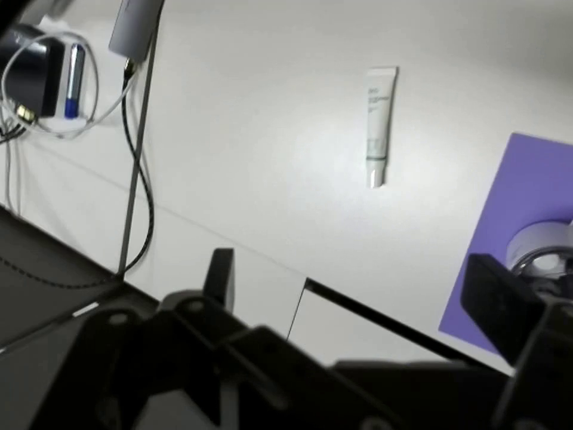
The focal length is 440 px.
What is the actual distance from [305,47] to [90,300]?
0.56m

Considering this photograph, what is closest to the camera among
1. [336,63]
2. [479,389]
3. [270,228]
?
[479,389]

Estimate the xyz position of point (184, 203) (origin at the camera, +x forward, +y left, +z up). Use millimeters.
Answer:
(698, 164, 19)

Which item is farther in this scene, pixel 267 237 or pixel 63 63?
pixel 63 63

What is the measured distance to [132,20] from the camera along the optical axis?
625 mm

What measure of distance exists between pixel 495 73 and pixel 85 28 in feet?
2.03

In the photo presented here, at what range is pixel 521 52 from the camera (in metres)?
0.46

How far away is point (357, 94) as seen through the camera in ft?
1.78

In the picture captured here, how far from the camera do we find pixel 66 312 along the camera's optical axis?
2.403 feet

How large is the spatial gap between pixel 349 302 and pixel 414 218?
0.15m

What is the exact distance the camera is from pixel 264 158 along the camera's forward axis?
61.7 cm

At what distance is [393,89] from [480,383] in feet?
1.56

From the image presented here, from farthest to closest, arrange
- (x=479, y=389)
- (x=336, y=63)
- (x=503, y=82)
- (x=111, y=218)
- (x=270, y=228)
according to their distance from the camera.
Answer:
(x=111, y=218), (x=270, y=228), (x=336, y=63), (x=503, y=82), (x=479, y=389)

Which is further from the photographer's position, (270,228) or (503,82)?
(270,228)

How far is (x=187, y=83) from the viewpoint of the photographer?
0.65m

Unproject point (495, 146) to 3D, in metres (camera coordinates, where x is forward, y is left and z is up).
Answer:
(0.491, -0.229, 0.075)

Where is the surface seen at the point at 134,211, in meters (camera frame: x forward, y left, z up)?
(0.751, 0.264, 0.007)

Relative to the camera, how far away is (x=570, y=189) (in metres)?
0.47

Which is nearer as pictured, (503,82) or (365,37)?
(503,82)

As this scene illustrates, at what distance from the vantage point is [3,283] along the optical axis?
753mm

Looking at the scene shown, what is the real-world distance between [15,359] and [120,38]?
0.50 metres

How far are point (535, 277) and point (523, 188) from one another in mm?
111

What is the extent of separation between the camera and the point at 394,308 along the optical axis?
0.59 meters
